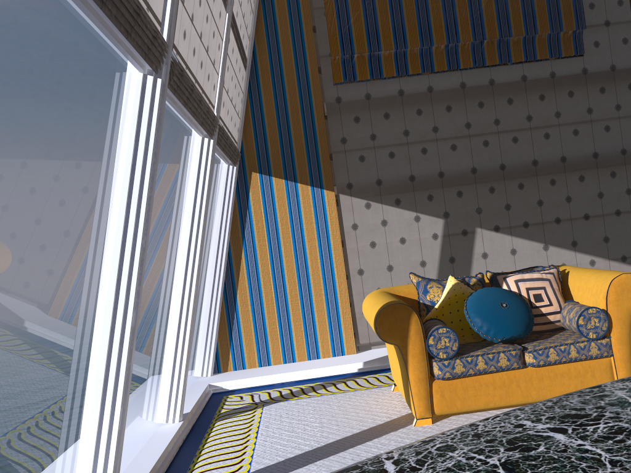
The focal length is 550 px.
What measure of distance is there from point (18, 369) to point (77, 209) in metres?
6.62

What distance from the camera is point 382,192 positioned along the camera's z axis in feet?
18.7

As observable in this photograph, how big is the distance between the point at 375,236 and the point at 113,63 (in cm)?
2202

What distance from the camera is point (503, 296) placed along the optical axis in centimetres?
376

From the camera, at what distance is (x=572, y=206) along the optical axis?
5.79 meters

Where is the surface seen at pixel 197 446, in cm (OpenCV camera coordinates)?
(-90, 141, 377)

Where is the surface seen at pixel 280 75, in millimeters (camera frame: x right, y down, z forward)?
(-486, -1716, 5619)

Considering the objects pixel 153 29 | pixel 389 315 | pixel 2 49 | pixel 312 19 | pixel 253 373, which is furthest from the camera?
pixel 2 49

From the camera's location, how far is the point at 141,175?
2.57 metres

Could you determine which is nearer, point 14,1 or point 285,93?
point 285,93

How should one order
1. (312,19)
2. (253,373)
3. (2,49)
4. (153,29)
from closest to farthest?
(153,29), (253,373), (312,19), (2,49)

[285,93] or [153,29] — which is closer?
[153,29]

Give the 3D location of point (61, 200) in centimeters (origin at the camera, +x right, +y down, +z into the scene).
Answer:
(-1091, -172, 2246)

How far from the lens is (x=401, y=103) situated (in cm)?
571

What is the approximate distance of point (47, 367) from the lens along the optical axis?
2144 cm

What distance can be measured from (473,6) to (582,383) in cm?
390

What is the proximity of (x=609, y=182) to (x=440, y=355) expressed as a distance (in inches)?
137

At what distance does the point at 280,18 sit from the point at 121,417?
438cm

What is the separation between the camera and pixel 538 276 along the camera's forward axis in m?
4.02

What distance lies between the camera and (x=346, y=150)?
5.68 m

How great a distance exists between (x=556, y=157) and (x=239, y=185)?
334cm

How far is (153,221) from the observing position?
77.7 ft

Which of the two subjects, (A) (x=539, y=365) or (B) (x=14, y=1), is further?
(B) (x=14, y=1)
